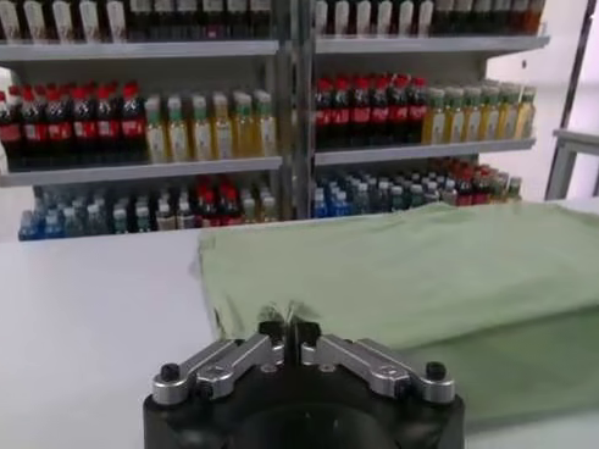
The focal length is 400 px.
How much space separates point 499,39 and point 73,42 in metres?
1.398

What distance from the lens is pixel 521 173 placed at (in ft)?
7.681

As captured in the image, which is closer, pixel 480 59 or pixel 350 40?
pixel 350 40

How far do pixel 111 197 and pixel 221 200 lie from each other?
41.7 centimetres

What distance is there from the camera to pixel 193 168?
1295 millimetres

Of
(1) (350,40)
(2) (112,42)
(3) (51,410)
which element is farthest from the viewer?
(1) (350,40)

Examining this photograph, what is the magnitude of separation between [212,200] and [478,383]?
1.193m

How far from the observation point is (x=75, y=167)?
1.206 meters

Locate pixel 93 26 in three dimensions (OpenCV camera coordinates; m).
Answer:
(-0.606, -0.582, 1.134)

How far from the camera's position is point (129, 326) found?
337 millimetres

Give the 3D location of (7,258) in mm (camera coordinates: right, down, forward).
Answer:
(-346, 40, 445)

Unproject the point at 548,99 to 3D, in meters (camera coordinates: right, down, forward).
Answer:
(1.319, -0.665, 2.263)

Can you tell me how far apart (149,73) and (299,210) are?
0.767 metres

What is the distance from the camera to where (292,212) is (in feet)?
4.550

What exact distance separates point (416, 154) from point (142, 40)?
994 millimetres

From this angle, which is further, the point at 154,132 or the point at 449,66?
the point at 449,66

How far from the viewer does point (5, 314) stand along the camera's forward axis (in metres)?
0.344

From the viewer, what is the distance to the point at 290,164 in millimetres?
1303

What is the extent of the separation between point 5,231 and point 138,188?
626 millimetres

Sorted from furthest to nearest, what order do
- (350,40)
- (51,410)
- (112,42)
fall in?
(350,40), (112,42), (51,410)

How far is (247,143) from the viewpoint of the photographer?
1.355 m

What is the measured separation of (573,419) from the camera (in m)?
0.268
